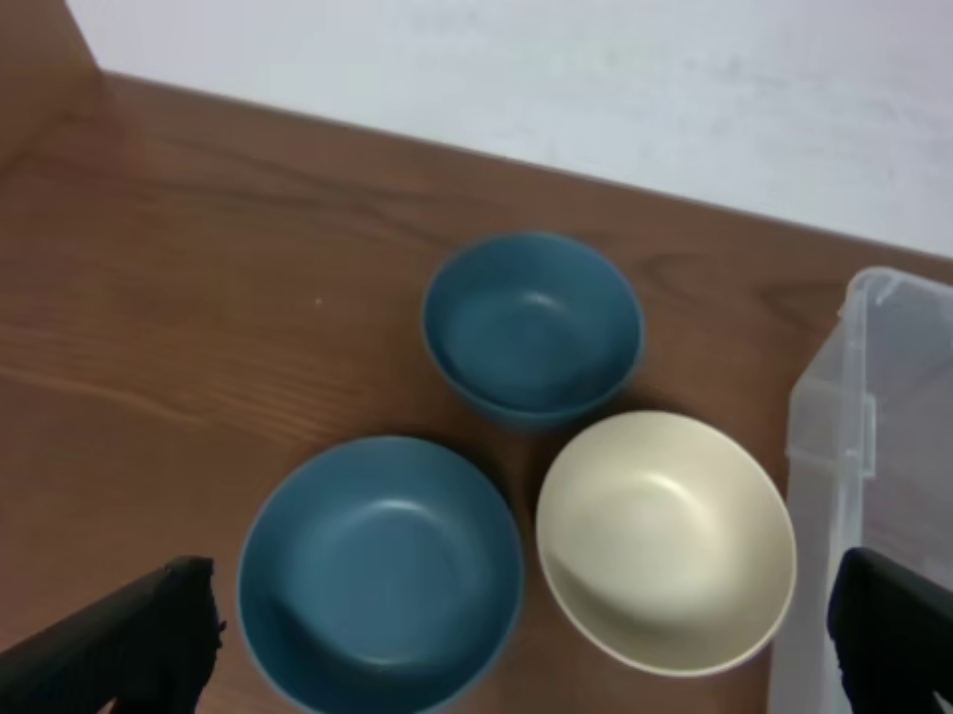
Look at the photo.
The white bowl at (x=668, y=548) is to the right of the end effector, true?
yes
How far in front of the tool tip does the white bowl sit along the gripper's axis, ignoring sideways offset?
290 mm.
